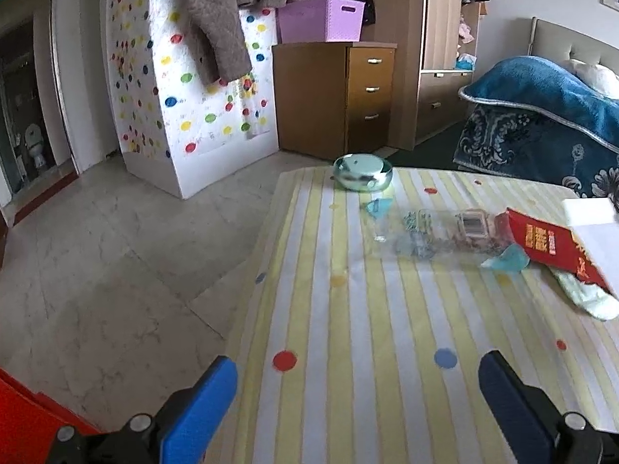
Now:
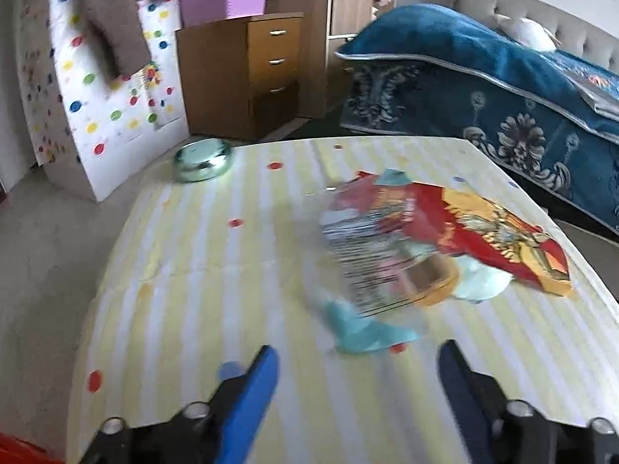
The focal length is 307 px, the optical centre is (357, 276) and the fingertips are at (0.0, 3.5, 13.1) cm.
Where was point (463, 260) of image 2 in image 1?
[593, 287]
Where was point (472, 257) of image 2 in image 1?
[599, 286]
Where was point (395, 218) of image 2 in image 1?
[544, 250]
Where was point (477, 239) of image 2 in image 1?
[600, 273]
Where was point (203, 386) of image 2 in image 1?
[421, 373]
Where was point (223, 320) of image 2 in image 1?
[428, 315]
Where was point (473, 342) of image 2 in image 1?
[606, 351]
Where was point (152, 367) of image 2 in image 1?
[362, 352]
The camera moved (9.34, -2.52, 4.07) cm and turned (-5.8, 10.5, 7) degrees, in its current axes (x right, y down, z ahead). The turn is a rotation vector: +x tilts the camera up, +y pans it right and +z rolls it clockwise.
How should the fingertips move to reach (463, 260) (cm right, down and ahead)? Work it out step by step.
Same point in image 1: (593, 287)
Lens distortion: too large to triangulate
Estimated depth ~ 20.8 cm
Right of the camera ~ 7.5 cm
Down from the camera ~ -1.2 cm
Offset = (right, down, depth) - fingertips = (7.5, -1.2, 20.8) - (0.0, 3.5, 13.1) = (7.5, -4.7, 7.7) cm
Between the fingers? no
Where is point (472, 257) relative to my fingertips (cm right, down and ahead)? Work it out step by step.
Same point in image 1: (599, 286)
Lens distortion: too large to triangulate
Estimated depth ~ 21.1 cm
Right of the camera ~ 8.3 cm
Down from the camera ~ -1.4 cm
Offset = (right, down, depth) - fingertips = (8.3, -1.4, 21.1) - (0.0, 3.5, 13.1) = (8.3, -4.9, 8.0) cm
Between the fingers? no
